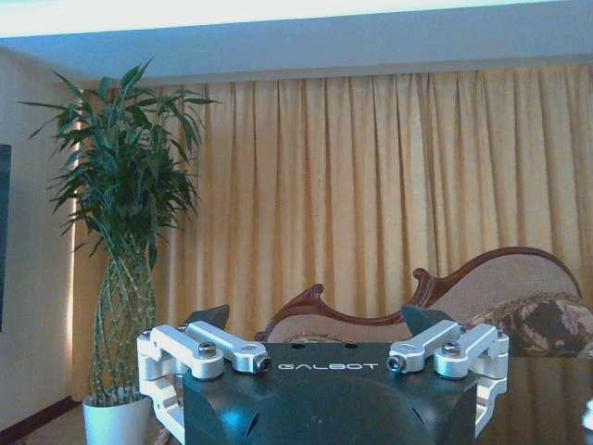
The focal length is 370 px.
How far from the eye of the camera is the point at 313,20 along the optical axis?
1.912 m

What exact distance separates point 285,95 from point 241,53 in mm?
493

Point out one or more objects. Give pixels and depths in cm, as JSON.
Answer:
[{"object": "sofa", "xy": [482, 297], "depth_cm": 185.6}]

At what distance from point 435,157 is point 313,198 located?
0.903 m

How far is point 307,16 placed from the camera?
74.09 inches

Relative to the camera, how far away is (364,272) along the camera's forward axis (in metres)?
2.496

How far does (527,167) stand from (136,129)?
257.1 centimetres

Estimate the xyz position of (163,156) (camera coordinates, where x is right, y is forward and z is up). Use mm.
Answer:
(-752, 2024, 396)

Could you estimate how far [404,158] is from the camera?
8.296ft

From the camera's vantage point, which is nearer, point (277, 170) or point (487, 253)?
point (487, 253)

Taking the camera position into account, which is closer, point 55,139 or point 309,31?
point 309,31

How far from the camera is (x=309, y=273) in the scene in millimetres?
2518

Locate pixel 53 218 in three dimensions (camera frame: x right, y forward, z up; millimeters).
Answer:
(-1660, 2443, 60)

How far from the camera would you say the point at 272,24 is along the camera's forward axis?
76.65 inches

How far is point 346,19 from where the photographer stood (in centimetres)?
190.6

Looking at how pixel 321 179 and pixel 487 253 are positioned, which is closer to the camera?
pixel 487 253

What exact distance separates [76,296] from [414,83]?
2.856 meters

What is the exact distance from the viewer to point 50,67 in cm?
236.8
